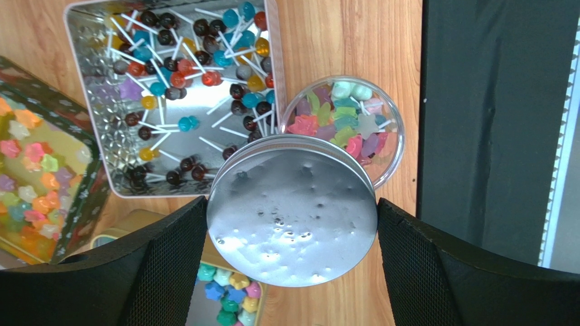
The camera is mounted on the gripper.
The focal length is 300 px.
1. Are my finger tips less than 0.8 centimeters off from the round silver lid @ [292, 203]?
No
